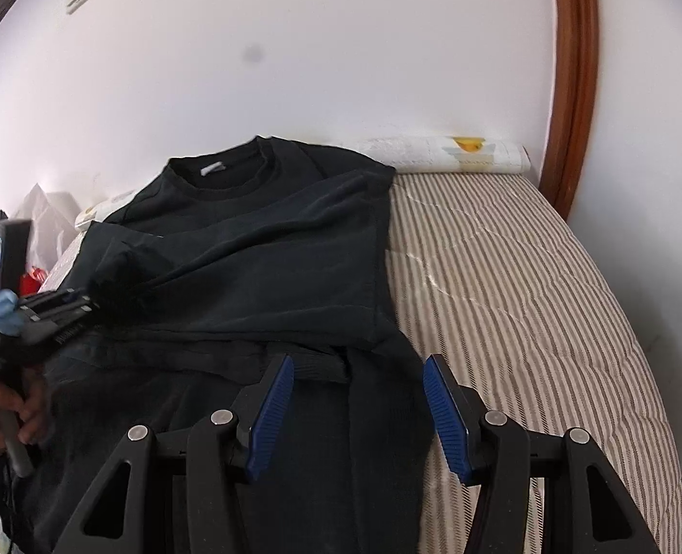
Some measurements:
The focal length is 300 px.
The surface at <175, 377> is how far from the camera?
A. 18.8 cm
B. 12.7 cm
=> A.
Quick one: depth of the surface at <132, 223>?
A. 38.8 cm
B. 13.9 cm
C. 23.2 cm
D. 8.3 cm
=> A.
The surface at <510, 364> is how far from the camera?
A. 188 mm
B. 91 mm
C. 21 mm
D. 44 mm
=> A.
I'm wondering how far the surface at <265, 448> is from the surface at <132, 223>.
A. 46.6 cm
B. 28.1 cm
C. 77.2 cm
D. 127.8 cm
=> A.
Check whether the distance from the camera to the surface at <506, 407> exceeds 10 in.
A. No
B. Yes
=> A.
